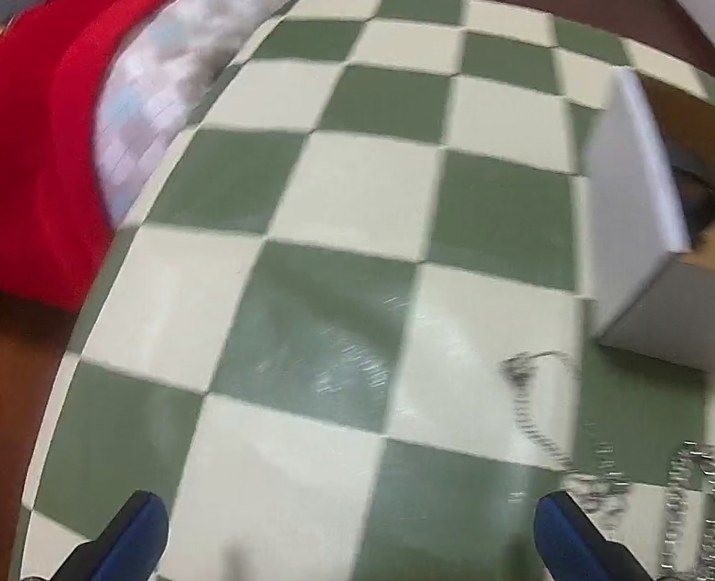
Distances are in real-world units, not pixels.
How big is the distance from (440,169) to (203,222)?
130 millimetres

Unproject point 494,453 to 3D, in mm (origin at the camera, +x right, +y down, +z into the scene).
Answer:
(54, 62, 160)

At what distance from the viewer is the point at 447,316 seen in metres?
0.191

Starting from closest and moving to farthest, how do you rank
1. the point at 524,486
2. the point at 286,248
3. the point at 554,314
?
1. the point at 524,486
2. the point at 554,314
3. the point at 286,248

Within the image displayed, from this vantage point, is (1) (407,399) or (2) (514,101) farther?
(2) (514,101)

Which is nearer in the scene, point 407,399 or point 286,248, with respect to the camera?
point 407,399

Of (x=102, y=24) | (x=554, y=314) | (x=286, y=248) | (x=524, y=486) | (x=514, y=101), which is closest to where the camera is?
(x=524, y=486)

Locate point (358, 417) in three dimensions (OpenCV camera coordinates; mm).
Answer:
(1, 50, 171)

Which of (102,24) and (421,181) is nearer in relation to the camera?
(421,181)

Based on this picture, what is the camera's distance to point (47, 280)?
1.467ft

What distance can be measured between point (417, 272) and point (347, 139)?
99 millimetres

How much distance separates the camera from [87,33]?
0.940 feet

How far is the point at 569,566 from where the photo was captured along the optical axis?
8.0 cm

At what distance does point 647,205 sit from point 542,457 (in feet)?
0.353

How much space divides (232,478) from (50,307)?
0.830 metres

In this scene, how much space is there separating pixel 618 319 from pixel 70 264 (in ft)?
1.578

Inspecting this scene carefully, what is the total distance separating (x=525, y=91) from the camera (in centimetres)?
27.2

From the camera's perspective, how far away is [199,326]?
19.6 centimetres

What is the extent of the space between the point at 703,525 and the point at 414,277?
181 mm

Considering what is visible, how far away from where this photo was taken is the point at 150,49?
1.007 ft

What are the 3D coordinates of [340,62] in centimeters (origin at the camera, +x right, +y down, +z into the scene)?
(-1.2, -16.8, 29.5)

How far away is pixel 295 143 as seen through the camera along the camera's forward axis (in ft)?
0.825

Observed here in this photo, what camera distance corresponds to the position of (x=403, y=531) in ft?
0.484
